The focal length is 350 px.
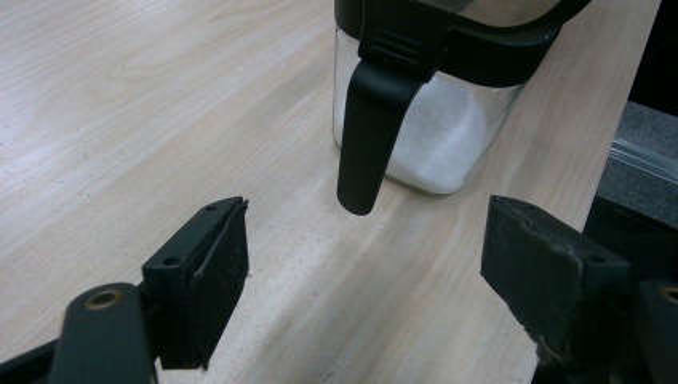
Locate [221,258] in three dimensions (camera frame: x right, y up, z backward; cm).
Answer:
(-2.7, -1.5, -7.9)

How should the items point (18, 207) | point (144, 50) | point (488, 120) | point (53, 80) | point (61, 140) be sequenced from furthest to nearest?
point (144, 50), point (53, 80), point (61, 140), point (18, 207), point (488, 120)

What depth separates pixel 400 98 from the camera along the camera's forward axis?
0.321 ft

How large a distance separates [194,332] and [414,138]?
10.6cm

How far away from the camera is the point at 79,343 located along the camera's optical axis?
0.053 m

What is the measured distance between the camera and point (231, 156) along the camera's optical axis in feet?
0.572

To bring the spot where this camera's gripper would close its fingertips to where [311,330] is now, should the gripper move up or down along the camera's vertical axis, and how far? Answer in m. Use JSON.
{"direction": "down", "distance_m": 0.044}

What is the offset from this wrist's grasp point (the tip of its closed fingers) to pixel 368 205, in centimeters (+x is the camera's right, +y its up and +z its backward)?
(0.1, 0.2, -1.6)

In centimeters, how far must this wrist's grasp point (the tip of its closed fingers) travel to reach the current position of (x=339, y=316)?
4.5

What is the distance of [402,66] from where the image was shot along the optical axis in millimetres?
99

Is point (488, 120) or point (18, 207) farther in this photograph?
point (18, 207)

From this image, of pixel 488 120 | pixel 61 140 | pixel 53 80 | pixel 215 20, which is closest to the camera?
pixel 488 120

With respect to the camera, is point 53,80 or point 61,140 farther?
point 53,80

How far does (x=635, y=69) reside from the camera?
0.234 metres

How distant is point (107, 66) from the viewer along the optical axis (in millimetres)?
210

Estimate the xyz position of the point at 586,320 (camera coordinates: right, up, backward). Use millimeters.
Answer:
(48, -25, -66)

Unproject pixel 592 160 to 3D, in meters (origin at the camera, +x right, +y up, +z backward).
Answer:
(0.136, 0.017, -0.185)

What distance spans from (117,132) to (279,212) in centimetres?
9.9

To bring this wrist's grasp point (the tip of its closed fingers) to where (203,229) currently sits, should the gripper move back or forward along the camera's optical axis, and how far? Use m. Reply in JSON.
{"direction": "back", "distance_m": 0.036}

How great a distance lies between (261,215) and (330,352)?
65 mm

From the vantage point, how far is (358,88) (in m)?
0.100

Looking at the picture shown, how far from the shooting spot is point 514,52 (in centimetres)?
9.7

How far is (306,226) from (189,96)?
10.8 cm

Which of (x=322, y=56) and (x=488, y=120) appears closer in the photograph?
(x=488, y=120)

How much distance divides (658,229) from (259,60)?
44.2 centimetres

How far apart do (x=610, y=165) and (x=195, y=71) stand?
129.2 centimetres

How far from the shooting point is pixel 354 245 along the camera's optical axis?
5.89 inches
